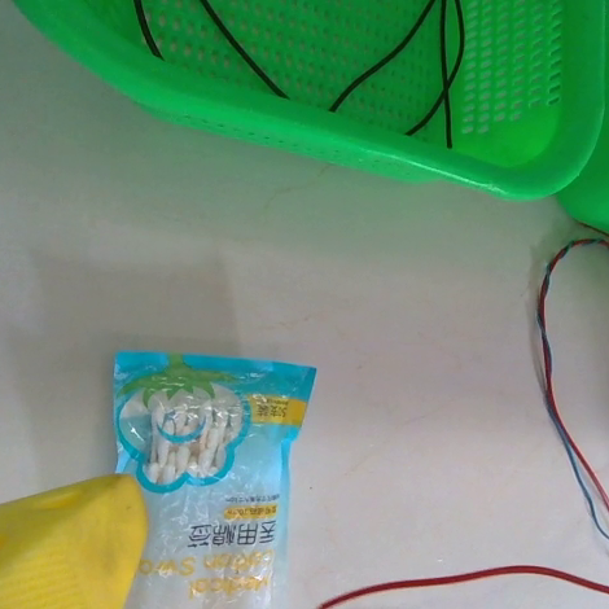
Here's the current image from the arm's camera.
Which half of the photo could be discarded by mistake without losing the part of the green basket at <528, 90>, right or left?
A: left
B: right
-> A
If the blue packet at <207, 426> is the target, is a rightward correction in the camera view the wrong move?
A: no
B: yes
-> B
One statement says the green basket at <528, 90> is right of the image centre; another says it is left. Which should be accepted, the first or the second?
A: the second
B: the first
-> B
